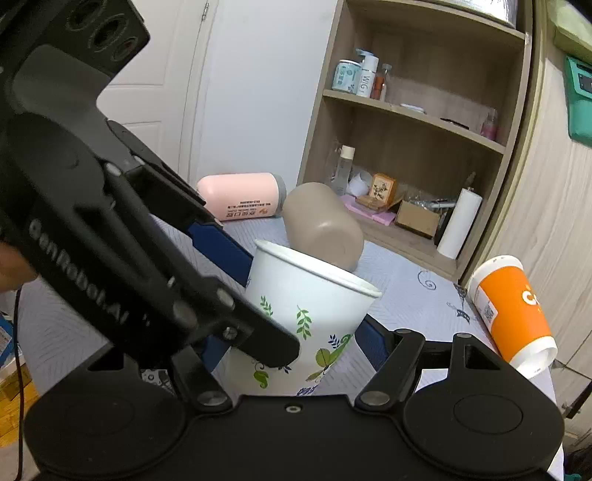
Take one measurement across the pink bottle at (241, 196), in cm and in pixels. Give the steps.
Real span ≈ 5.9 cm
Edge pixels: (240, 173), (243, 218)
Span in the image = sqrt((243 - 240)^2 + (218 - 173)^2) = 45 px
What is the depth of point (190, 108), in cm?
119.5
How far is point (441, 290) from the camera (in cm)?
31.8
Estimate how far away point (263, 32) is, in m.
0.941
